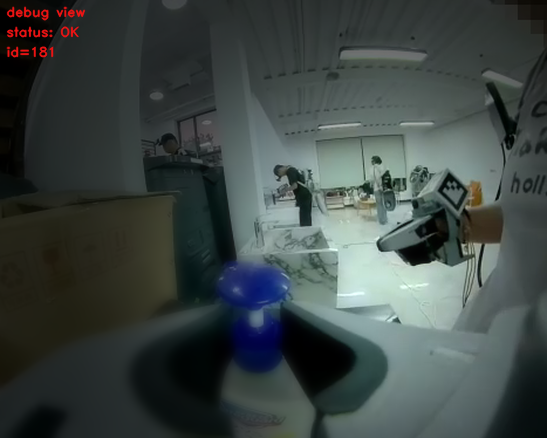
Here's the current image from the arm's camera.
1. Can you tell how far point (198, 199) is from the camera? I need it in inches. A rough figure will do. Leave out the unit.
42
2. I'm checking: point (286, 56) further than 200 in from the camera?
Nope.
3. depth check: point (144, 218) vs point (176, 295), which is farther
point (176, 295)
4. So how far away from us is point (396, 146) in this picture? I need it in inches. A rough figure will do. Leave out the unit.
174
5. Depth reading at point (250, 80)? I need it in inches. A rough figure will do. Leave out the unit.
87
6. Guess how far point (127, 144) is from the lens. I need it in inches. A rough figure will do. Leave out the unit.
18
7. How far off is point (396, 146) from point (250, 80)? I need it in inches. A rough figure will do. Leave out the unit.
176
